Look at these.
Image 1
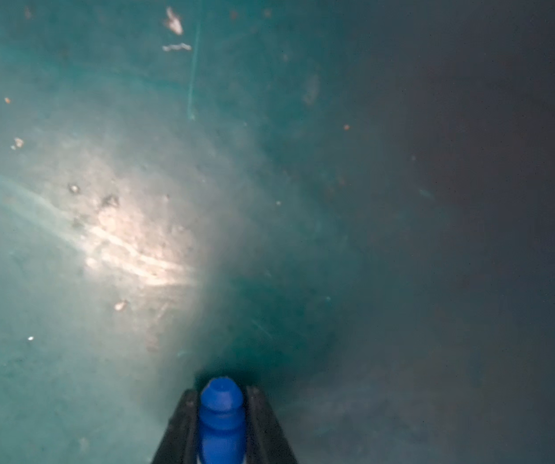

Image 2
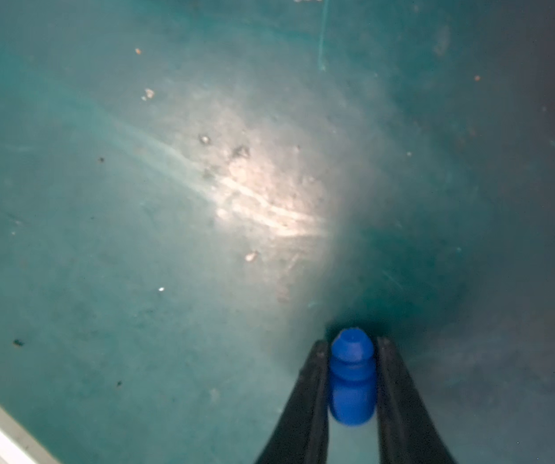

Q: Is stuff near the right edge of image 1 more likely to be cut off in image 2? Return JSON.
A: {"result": "yes"}
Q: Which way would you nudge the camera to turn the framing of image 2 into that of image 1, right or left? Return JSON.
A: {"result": "right"}
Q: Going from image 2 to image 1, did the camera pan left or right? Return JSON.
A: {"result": "right"}
